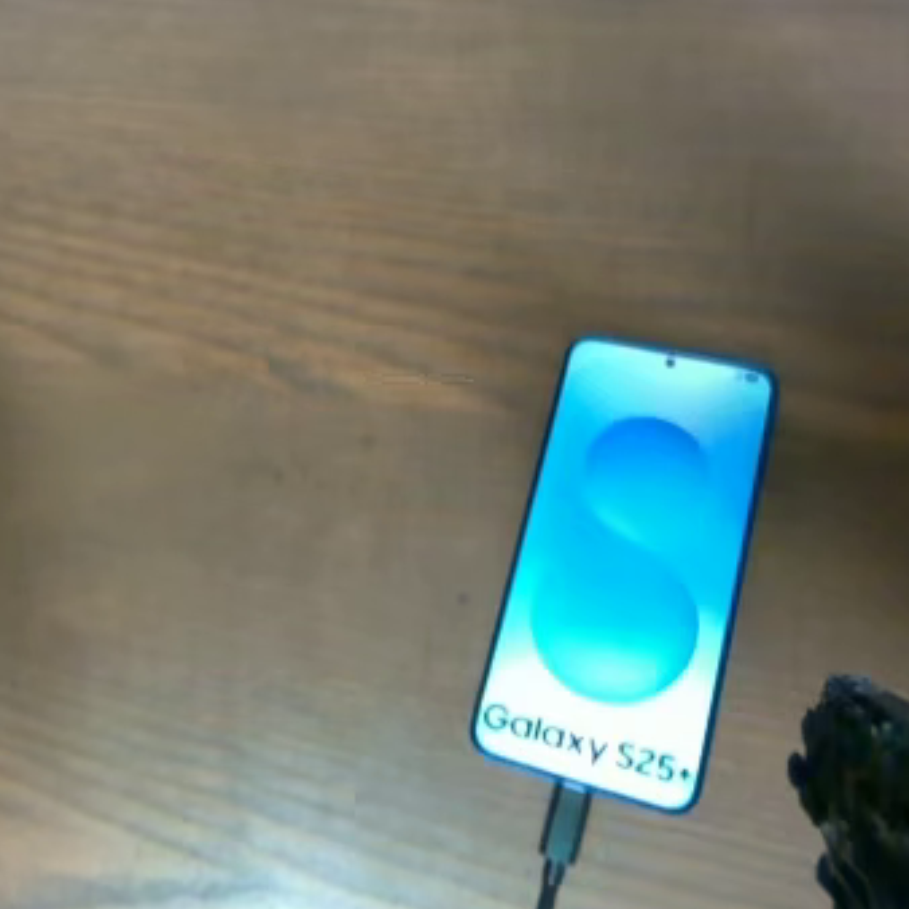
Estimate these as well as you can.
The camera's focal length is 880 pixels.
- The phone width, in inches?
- 2.9 inches
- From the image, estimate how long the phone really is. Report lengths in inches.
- 6.1 inches
